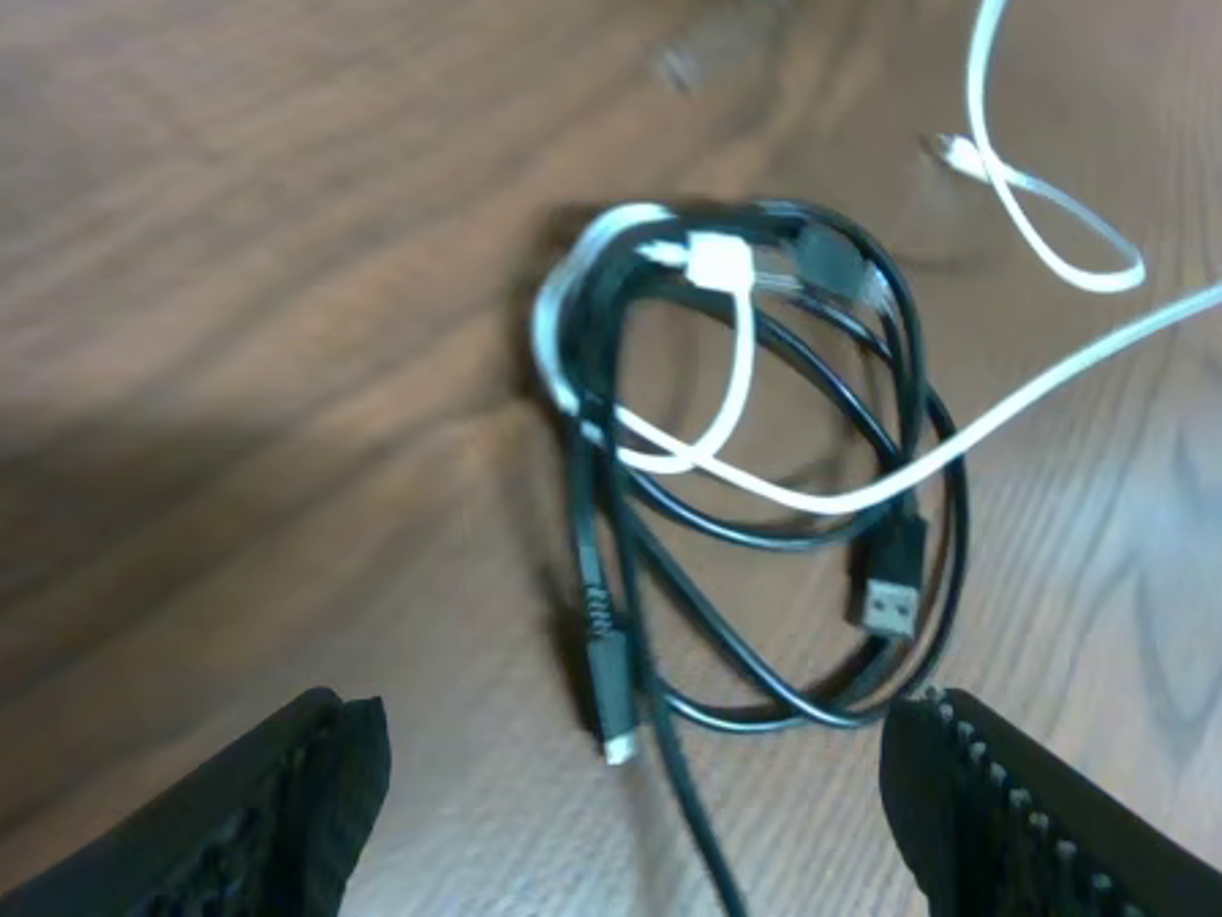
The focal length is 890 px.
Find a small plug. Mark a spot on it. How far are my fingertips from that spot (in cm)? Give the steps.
Where the fingertips would meet: at (632, 741), depth ≈ 9.5 cm
Small plug: at (891, 605), depth ≈ 22.2 cm
Ahead = object depth − fingertip depth = 22.2 − 9.5 = 12.7 cm
Right of the fingertips ≈ 6.4 cm
Down from the fingertips ≈ 1.1 cm
Distance = √(ahead² + right² + down²) = √(12.7² + 6.4² + 1.1²) = 14.3 cm
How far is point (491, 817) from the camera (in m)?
0.17
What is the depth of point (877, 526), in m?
0.23
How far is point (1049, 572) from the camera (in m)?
0.27
